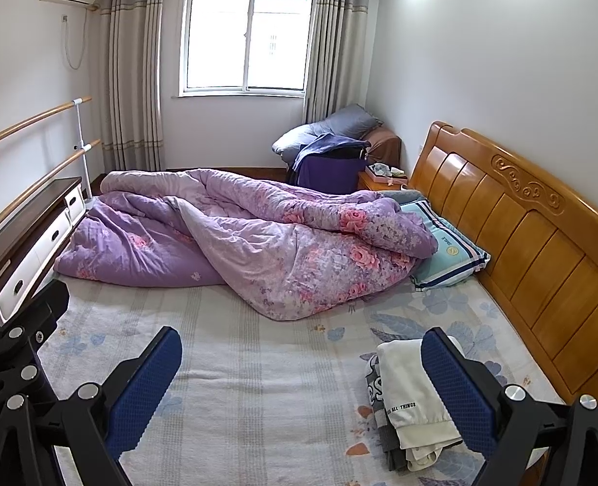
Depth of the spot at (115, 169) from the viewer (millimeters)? 3171 mm
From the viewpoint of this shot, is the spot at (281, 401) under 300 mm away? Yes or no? no
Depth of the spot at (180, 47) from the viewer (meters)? 2.673 m
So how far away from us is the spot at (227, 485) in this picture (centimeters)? 55.0 cm
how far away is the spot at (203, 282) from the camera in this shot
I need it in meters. 1.151 m
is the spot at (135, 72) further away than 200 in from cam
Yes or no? no
